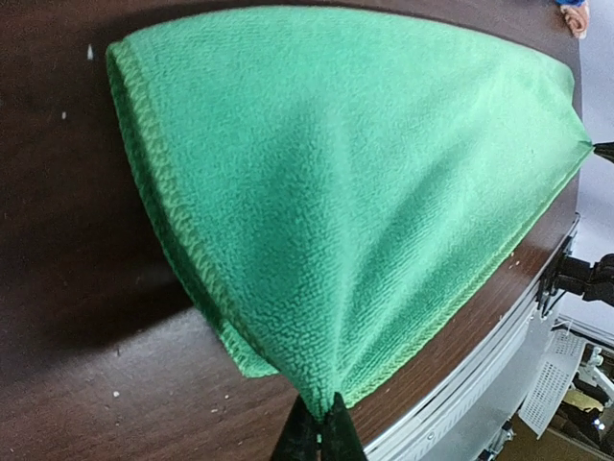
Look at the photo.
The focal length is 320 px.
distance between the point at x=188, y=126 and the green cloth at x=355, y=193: 7.6 cm
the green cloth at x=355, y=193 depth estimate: 14.0 cm
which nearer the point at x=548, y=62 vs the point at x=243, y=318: the point at x=243, y=318
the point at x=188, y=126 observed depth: 9.6 cm
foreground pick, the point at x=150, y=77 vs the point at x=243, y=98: the point at x=150, y=77
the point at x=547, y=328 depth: 60.0 cm
